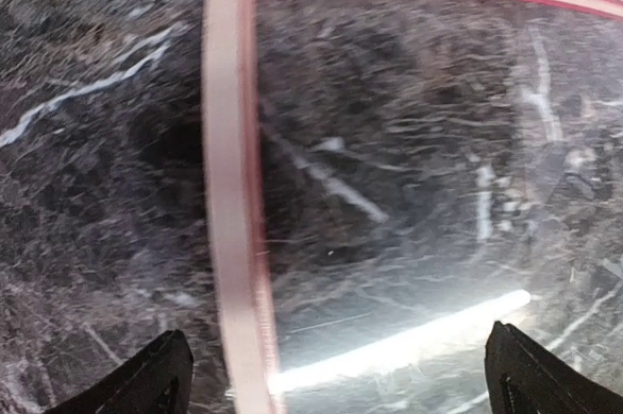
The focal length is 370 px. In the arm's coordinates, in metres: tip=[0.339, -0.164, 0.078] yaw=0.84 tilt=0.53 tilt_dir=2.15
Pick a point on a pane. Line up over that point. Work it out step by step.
Pane: at (466, 156)
Going straight down, the gripper lands at: (317, 293)
Error right in the image ≈ 0.074 m
Error up in the image ≈ 0.061 m
Image right, in the arm's axes = (cos(yaw), sin(yaw)) = (cos(0.84), sin(0.84)) = (0.667, 0.745)
Image up, in the arm's axes = (-sin(yaw), cos(yaw)) = (-0.745, 0.667)
Move = error right × image right + error up × image up = 0.074 × (0.667, 0.745) + 0.061 × (-0.745, 0.667) = (0.004, 0.096) m
Target = tip + move = (0.339, -0.164) + (0.004, 0.096) = (0.343, -0.068) m
Distance to move = √(0.004² + 0.096²) = 0.096 m
Lined up before the move (within 0.02 m)? 0.096 ≥ 0.02, so no
